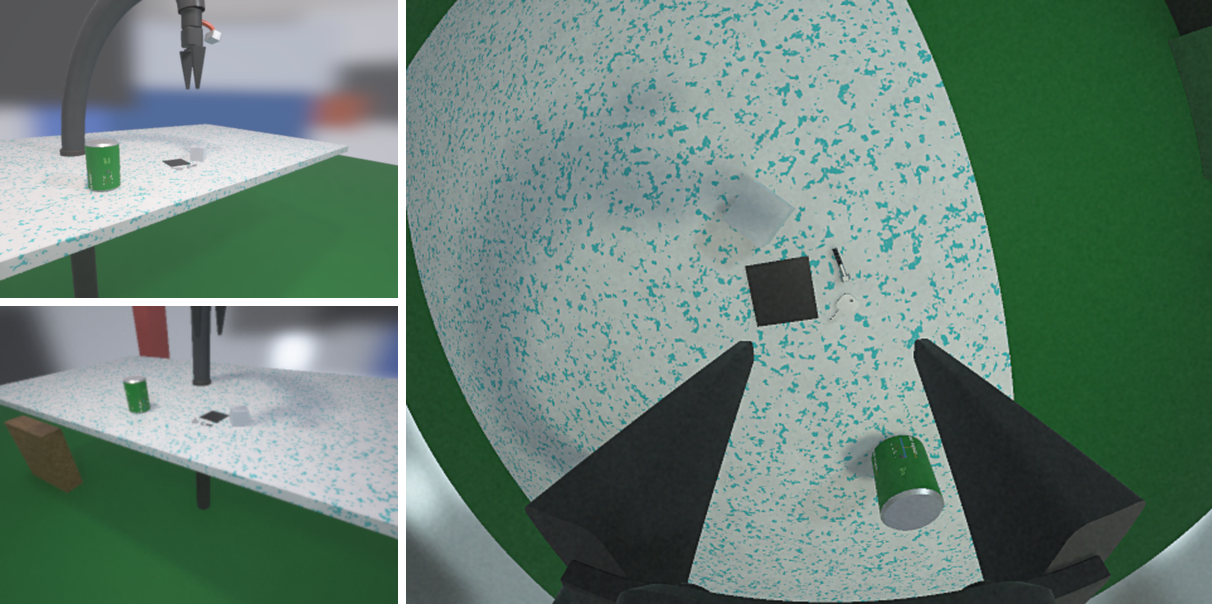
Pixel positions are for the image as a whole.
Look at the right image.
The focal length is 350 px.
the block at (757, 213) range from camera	31.6 cm
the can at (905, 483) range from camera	33.4 cm
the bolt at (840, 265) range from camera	36.5 cm
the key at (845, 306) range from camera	38.0 cm
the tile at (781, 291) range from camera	38.0 cm
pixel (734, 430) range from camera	43.6 cm
